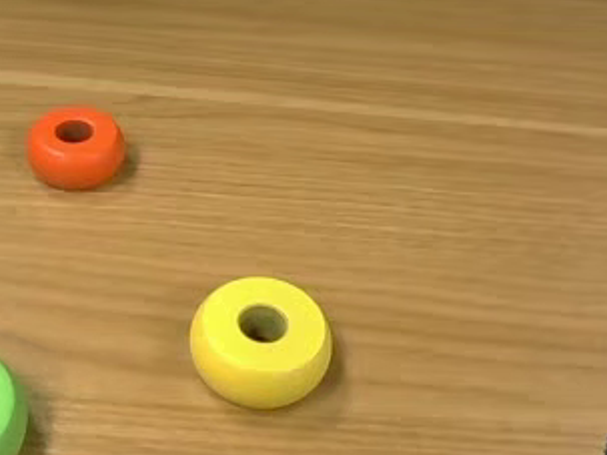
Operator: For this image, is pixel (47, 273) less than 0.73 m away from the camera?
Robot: yep
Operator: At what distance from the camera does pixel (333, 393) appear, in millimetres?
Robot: I'd say 280 mm.
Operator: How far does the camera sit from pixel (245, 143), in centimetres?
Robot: Pixel (245, 143) sits about 38.0 cm away.
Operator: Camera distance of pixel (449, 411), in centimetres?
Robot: Depth: 28.2 cm.
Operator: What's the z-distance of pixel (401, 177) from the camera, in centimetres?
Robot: Pixel (401, 177) sits about 37.9 cm away.
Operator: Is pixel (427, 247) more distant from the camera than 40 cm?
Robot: nope
